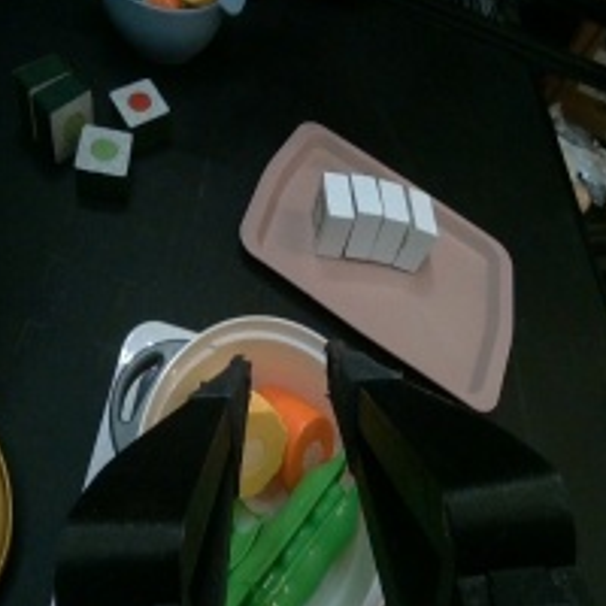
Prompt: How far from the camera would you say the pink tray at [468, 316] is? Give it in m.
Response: 0.399 m

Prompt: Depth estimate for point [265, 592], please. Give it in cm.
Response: 21.9 cm

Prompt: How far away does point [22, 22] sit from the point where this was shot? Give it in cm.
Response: 41.0 cm

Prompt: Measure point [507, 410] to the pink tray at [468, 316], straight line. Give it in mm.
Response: 64 mm

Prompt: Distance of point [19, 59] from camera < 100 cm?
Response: yes

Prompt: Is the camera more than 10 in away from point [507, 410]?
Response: yes

